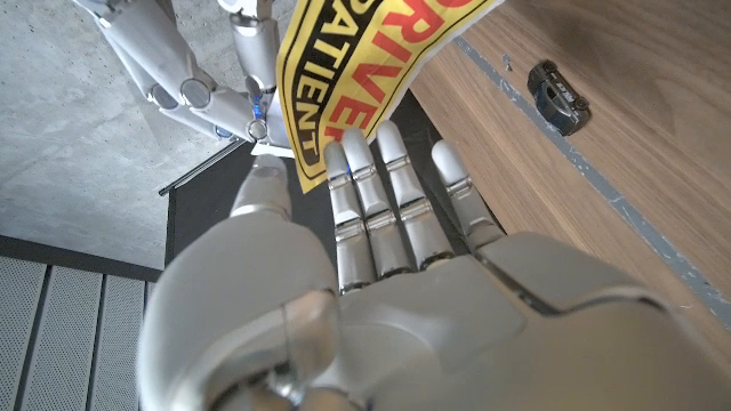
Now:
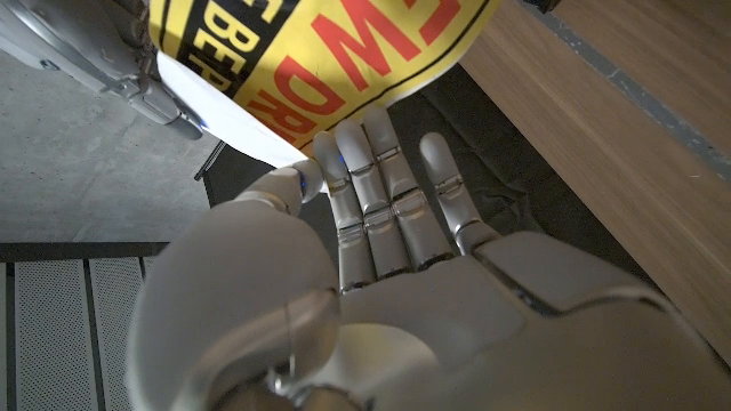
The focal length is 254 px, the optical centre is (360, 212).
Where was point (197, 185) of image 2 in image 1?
[157, 200]
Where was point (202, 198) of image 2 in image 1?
[158, 215]
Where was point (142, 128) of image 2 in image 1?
[121, 126]
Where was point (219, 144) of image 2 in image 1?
[201, 165]
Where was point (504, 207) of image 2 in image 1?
hidden
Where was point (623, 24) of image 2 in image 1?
[633, 161]
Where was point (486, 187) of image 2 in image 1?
hidden
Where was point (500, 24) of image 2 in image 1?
[510, 136]
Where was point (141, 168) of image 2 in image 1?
[100, 165]
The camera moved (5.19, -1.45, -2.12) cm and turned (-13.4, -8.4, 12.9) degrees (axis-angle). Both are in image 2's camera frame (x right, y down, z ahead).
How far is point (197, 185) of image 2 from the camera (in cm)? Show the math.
Same point in image 1: (157, 200)
Lens distortion: small
With the camera's turn undone = (157, 200) rotated by (13.4, 8.4, -12.9) degrees = (205, 182)
Shift in x = 205 - 197 = 8 px, too small to triangulate
Estimated depth ≈ 118.9 cm
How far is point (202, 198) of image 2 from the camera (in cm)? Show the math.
Same point in image 1: (158, 215)
Lens distortion: small
With the camera's turn undone = (158, 215) rotated by (13.4, 8.4, -12.9) degrees = (211, 195)
Shift in x = 211 - 202 = 9 px, too small to triangulate
Estimated depth ≈ 127.2 cm
